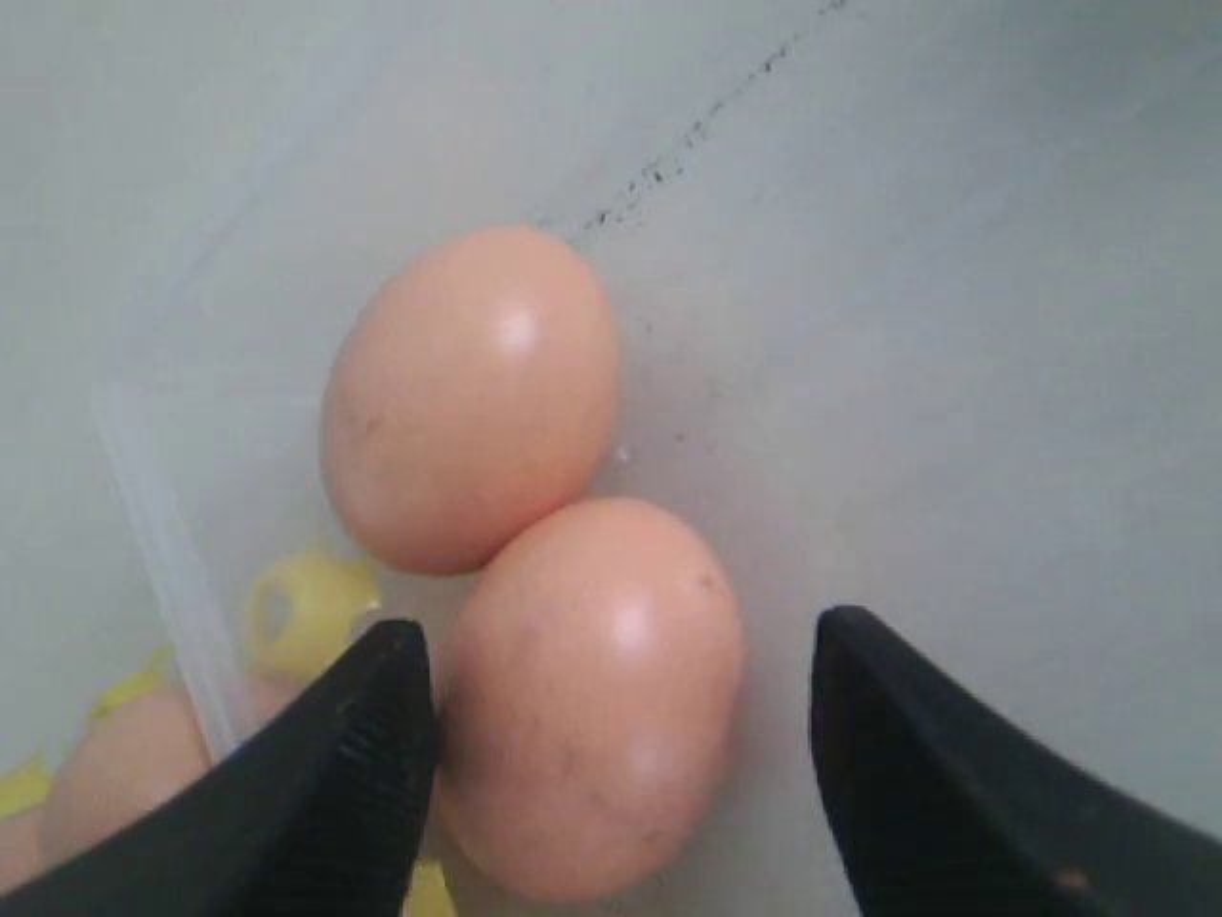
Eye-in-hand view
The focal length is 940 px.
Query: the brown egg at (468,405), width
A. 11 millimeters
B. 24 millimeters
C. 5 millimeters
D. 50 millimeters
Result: D.
